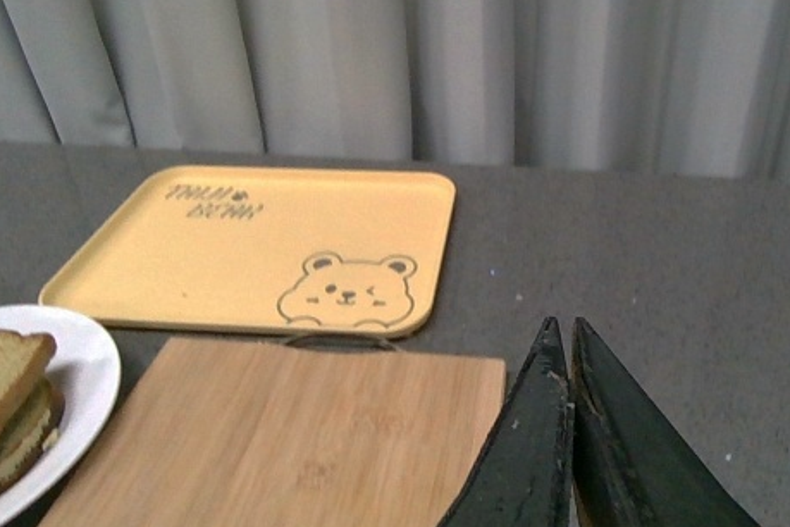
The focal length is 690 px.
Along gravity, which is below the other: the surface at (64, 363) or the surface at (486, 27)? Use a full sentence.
The one that's lower is the surface at (64, 363).
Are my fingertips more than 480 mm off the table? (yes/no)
no
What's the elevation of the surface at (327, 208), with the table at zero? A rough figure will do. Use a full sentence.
Relative to the table, the height of the surface at (327, 208) is 0 mm.
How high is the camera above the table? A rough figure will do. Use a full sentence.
The lens's height over the table is 355 mm.
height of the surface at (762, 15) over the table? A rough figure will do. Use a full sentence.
The surface at (762, 15) is 170 mm above the table.
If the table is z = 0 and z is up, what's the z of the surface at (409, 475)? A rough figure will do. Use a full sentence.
The surface at (409, 475) is 23 mm above the table.
